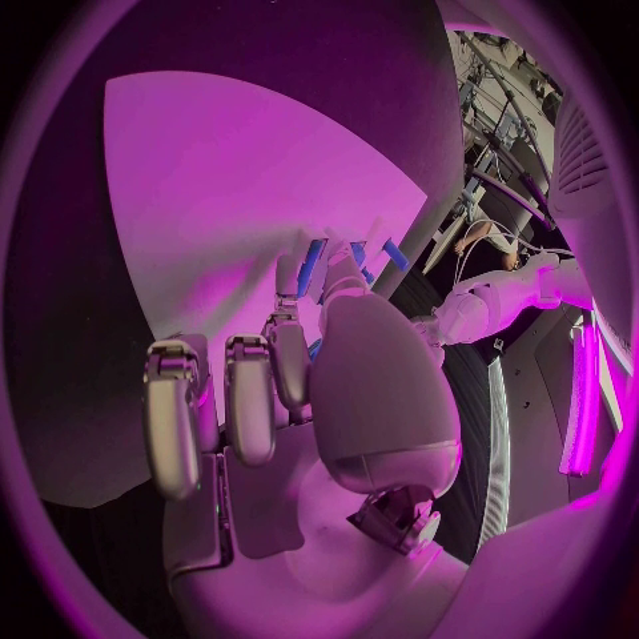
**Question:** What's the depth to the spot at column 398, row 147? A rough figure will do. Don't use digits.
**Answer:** Five inches

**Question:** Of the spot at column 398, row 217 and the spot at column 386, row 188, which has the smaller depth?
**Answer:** The spot at column 386, row 188

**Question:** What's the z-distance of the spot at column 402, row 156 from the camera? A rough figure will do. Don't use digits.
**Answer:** Six inches

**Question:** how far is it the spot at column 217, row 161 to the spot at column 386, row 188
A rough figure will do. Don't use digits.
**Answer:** Seven inches

